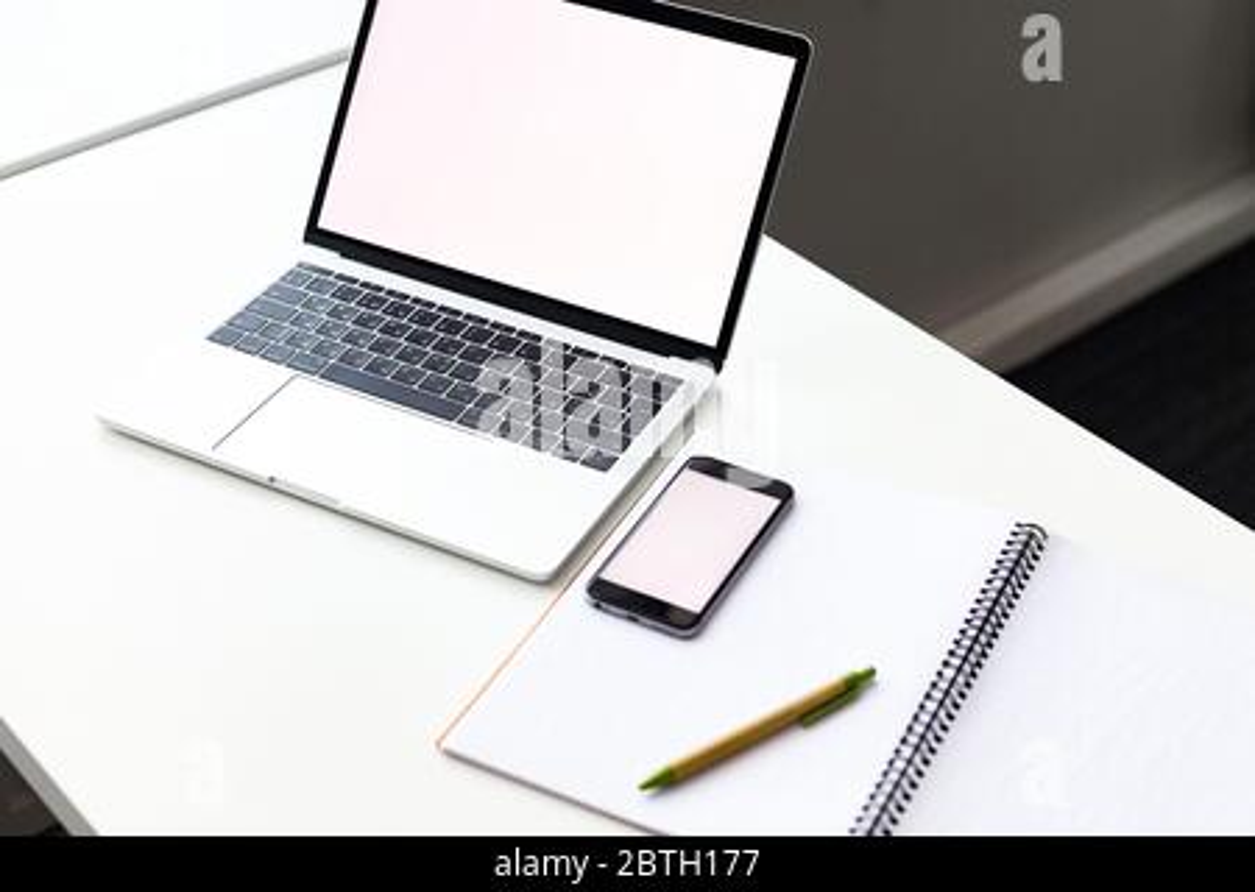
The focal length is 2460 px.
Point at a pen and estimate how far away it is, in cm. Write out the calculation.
Location: (765, 728)
Edges: (642, 790), (874, 675)
Size in pixels = sqrt((874 - 642)**2 + (790 - 675)**2) = 259 px
Real size ~ 12.7 cm
Depth = focal length * real size / size in pixels = 2460 * 12.7 / 259 = 120.6 cm
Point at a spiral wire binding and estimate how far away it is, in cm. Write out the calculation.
Location: (952, 684)
Edges: (868, 834), (1036, 528)
Size in pixels = sqrt((1036 - 868)**2 + (834 - 528)**2) = 349 px
Real size ~ 17.4 cm
Depth = focal length * real size / size in pixels = 2460 * 17.4 / 349 = 122.6 cm
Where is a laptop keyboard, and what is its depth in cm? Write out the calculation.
Location: (450, 366)
Edges: (244, 310), (651, 416)
Size in pixels = sqrt((651 - 244)**2 + (416 - 310)**2) = 421 px
Real size ~ 24.1 cm
Depth = focal length * real size / size in pixels = 2460 * 24.1 / 421 = 140.8 cm
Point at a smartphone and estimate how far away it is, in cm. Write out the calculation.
Location: (690, 547)
Edges: (614, 614), (768, 478)
Size in pixels = sqrt((768 - 614)**2 + (614 - 478)**2) = 205 px
Real size ~ 10.8 cm
Depth = focal length * real size / size in pixels = 2460 * 10.8 / 205 = 129.6 cm
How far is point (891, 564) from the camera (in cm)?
129.3
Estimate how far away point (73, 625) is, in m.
1.276
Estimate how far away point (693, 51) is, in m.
1.384
